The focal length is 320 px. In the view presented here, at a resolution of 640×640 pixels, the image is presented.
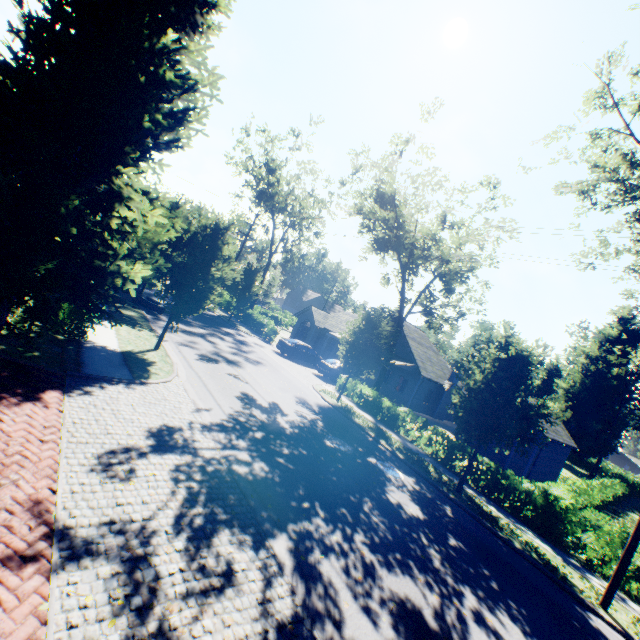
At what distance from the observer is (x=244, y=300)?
31.7m

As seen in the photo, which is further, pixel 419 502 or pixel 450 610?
pixel 419 502

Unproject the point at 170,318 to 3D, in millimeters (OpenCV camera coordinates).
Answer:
(-6234, -63, 13344)

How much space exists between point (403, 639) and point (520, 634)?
3393 millimetres

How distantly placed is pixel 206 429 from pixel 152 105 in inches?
334

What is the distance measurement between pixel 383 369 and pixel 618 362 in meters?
44.8

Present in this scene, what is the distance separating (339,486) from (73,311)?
9954mm

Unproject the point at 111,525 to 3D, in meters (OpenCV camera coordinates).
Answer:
(-3.13, 3.09, 4.81)

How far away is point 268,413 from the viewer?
12367 millimetres

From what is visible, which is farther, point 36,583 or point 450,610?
point 450,610

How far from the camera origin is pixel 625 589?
10.8 metres

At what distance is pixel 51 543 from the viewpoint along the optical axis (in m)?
4.22

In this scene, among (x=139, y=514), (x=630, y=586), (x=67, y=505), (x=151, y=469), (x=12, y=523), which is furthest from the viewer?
(x=630, y=586)

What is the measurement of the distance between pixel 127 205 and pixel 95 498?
710cm

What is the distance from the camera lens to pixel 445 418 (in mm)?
34531

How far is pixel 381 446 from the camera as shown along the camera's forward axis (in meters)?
15.0

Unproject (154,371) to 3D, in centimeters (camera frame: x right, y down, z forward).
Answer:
(-572, 178, 1106)

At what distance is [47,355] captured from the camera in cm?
894

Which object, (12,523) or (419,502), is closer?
(12,523)

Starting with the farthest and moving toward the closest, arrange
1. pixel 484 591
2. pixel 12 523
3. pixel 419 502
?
pixel 419 502
pixel 484 591
pixel 12 523

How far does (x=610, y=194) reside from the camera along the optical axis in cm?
1540

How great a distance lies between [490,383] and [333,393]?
1067cm

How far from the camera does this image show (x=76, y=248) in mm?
7816
